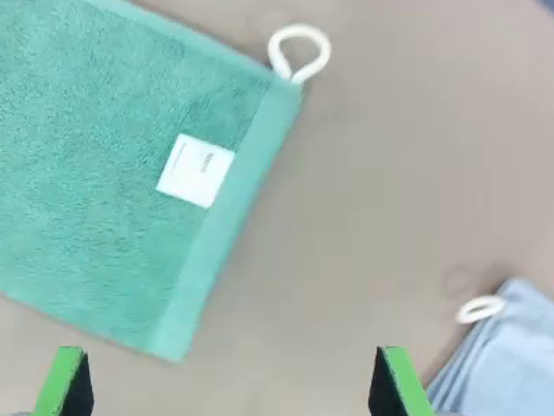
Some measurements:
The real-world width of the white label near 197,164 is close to 32 mm.
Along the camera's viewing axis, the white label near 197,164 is 271 mm out.
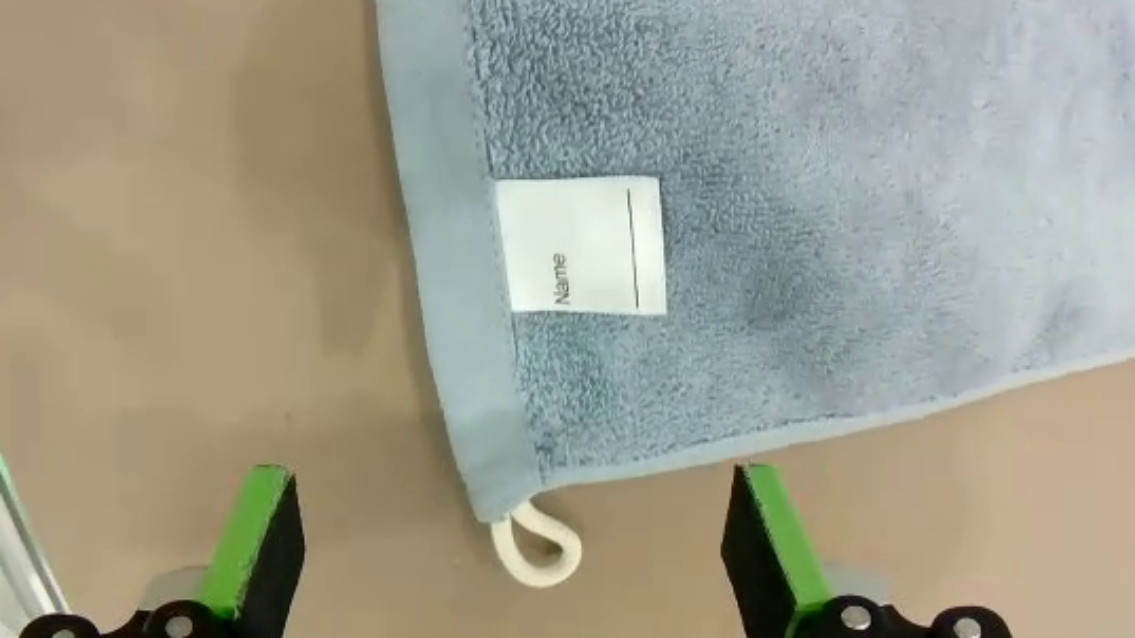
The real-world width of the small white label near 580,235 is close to 35 mm.
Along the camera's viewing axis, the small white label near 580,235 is 165 mm out.
